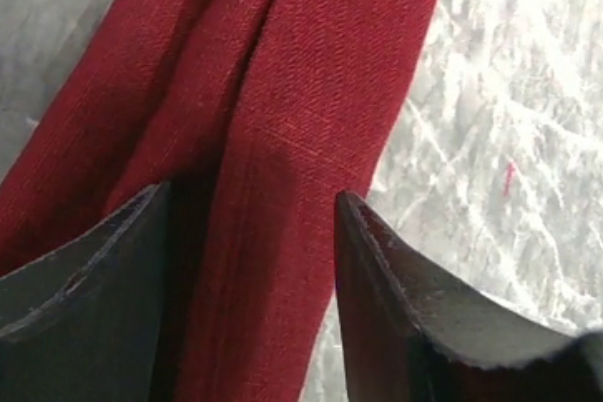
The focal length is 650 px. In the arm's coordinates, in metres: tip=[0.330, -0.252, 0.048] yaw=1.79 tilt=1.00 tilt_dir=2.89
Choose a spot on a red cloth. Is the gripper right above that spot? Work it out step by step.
Red cloth: pixel (245, 70)
Going straight down, the gripper lands at: (228, 200)
Offset right in the picture ≈ 0.007 m
Offset up in the picture ≈ 0.031 m
Picture right, in the arm's axes = (cos(yaw), sin(yaw)) = (cos(1.79), sin(1.79)) = (-0.217, 0.976)
Picture up, in the arm's axes = (-sin(yaw), cos(yaw)) = (-0.976, -0.217)
Move = offset right × picture right + offset up × picture up = 0.007 × (-0.217, 0.976) + 0.031 × (-0.976, -0.217) = (-0.032, 0.000) m
Goal = tip + move = (0.330, -0.252) + (-0.032, 0.000) = (0.298, -0.252) m
Length of the move = √((-0.032)² + 0.000²) = 0.032 m
Lined up (within 0.02 m)? 0.032 ≥ 0.02, so no
